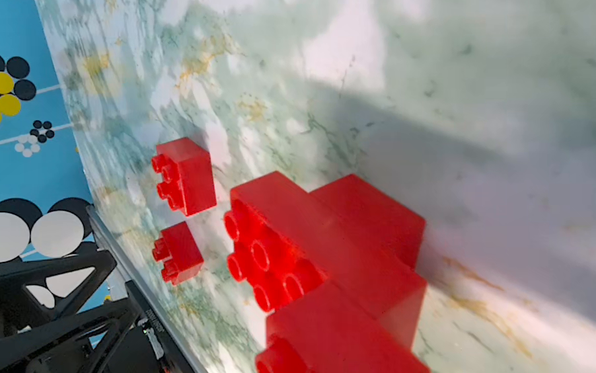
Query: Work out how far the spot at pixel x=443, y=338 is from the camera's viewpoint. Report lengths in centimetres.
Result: 13.3 centimetres.
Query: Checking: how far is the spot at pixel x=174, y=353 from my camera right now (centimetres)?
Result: 43.4 centimetres.
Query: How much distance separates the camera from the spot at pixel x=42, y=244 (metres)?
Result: 0.668 metres.
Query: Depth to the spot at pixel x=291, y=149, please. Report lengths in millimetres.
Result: 168 millimetres.
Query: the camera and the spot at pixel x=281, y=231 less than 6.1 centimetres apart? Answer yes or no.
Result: No.
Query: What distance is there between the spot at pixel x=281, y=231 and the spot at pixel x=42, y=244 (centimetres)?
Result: 68.4 centimetres.
